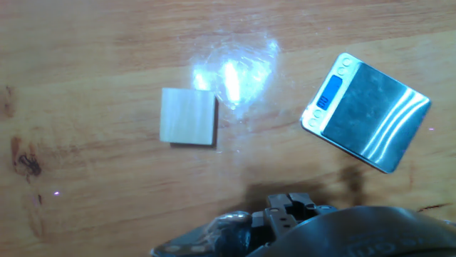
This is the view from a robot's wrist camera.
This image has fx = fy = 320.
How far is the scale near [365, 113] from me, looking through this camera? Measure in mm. 396 millimetres
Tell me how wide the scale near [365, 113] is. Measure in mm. 125 millimetres
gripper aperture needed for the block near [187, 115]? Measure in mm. 60 millimetres
